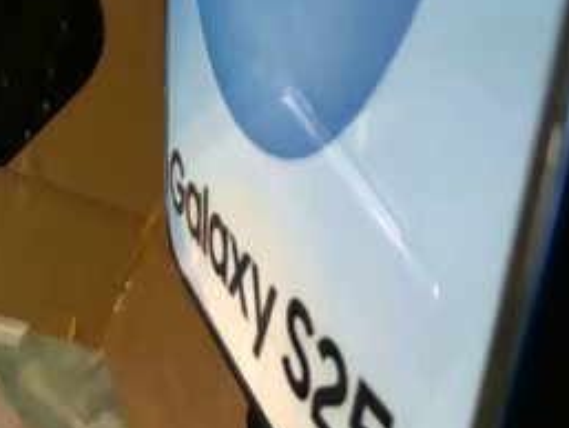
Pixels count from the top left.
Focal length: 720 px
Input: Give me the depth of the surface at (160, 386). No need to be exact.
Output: It's roughly 32 in from the lens.
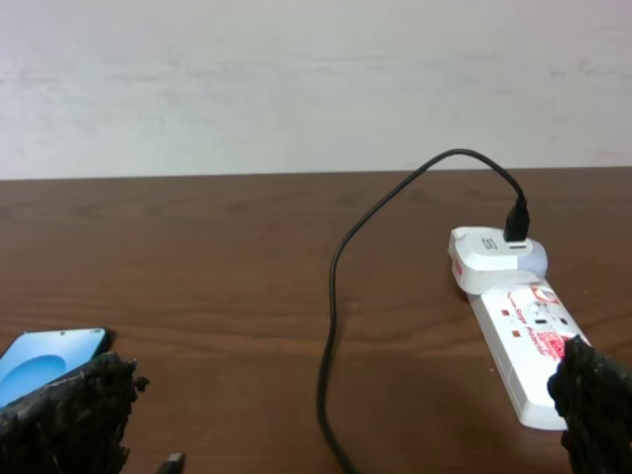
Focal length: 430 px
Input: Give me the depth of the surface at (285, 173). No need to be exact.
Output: It's roughly 24 in from the lens.
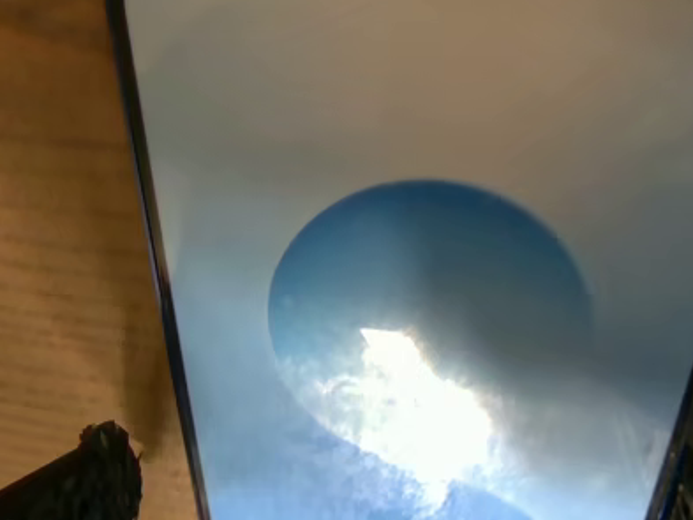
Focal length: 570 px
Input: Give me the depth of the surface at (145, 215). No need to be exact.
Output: It's roughly 3 in from the lens.
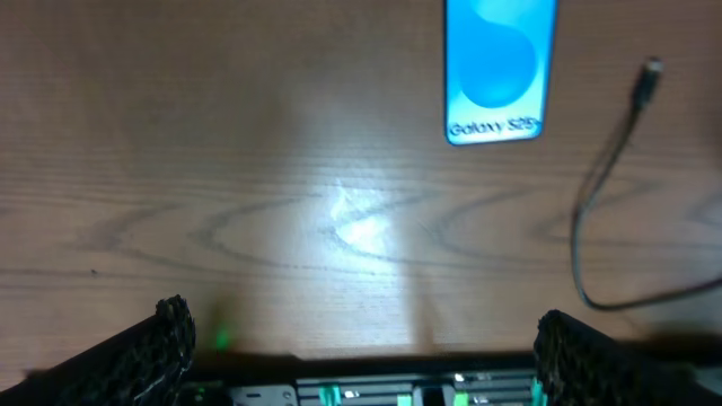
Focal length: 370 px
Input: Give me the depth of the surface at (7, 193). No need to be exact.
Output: It's roughly 12 in from the lens.
